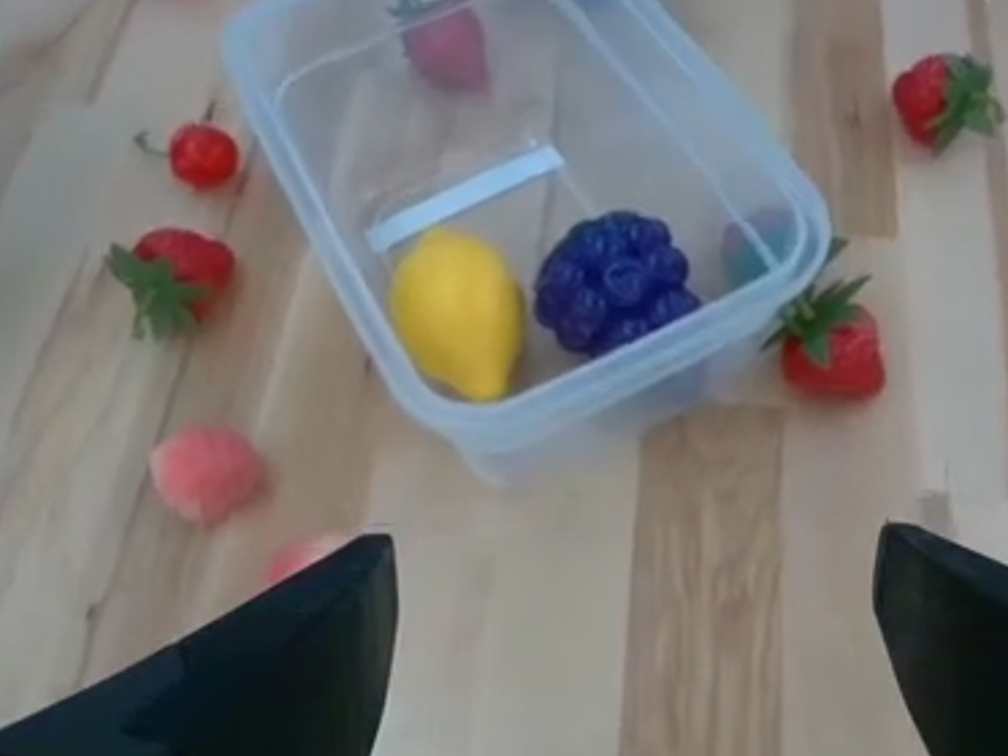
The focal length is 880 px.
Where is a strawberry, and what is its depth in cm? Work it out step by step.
Location: (941, 93)
Endpoints: (931, 55), (958, 134)
Apparent span = sqrt((958 - 931)^2 + (134 - 55)^2) = 83 px
Real span: about 3.1 cm
Depth = focal length * real span / apparent span = 880 * 3.1 / 83 = 32.9 cm
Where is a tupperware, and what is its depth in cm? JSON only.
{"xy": [611, 126], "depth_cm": 30.8}
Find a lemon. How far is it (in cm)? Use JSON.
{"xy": [453, 285], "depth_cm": 27.6}
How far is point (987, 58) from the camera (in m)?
0.364
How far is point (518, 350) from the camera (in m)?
0.308
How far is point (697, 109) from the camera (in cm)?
25.8
